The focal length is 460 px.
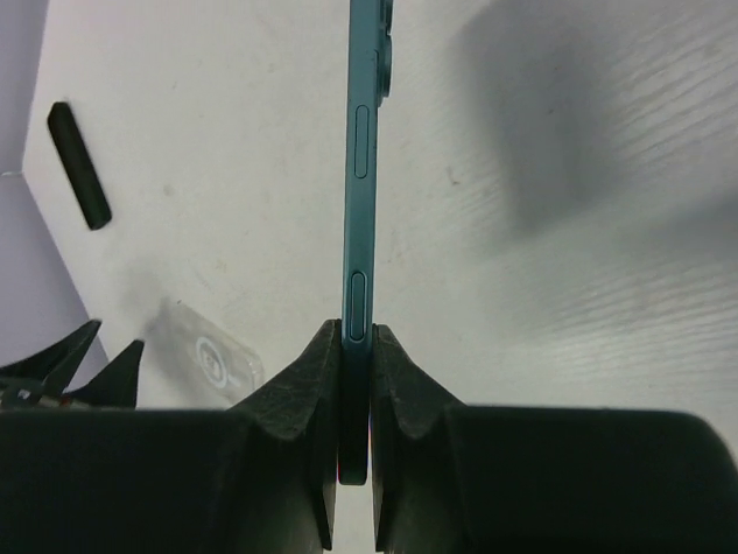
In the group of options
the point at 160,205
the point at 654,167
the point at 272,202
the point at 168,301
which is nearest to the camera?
the point at 654,167

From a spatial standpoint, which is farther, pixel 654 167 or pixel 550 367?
pixel 550 367

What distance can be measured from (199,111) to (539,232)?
10.85 inches

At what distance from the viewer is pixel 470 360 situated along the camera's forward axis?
0.808ft

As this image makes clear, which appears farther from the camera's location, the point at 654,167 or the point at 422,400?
the point at 654,167

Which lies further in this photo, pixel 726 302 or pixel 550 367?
pixel 550 367

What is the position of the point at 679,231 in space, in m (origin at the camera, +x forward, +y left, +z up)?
(0.164, -0.111, 0.016)

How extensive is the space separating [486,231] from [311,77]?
0.135 metres

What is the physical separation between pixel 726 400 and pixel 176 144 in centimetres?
40.3

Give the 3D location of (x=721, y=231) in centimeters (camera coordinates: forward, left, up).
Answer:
(15.6, -12.0, 1.6)

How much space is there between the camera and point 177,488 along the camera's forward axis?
30 millimetres

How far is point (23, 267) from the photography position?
78.3cm

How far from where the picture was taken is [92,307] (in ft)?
2.431

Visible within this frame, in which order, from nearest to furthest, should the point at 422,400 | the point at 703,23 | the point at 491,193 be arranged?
the point at 422,400 < the point at 703,23 < the point at 491,193

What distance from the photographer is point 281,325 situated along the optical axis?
36.5 centimetres

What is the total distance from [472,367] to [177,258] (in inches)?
13.11

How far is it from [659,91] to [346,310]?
132 millimetres

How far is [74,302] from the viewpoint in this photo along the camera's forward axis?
32.14 inches

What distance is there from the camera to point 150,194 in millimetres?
456

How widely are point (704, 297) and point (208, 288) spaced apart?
383mm

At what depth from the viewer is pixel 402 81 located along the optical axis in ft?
0.726

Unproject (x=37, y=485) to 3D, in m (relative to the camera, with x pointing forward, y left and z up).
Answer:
(0.030, 0.022, -0.014)

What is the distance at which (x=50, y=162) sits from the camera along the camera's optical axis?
0.657 meters
